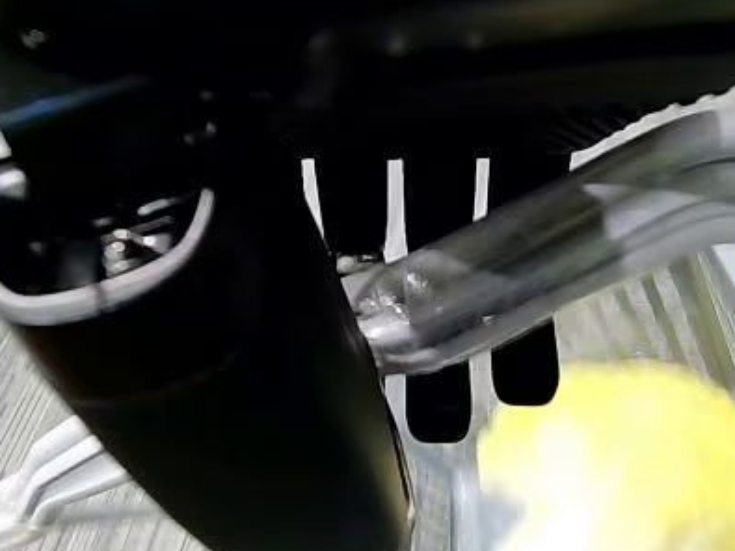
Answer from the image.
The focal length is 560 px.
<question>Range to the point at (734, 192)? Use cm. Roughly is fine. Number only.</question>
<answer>10</answer>
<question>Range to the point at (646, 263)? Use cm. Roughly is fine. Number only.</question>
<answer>10</answer>
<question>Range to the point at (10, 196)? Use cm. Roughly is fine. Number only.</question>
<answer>7</answer>
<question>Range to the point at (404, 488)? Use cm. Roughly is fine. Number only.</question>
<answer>9</answer>
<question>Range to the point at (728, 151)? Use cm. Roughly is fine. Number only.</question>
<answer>10</answer>
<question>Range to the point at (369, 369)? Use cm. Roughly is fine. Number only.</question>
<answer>8</answer>
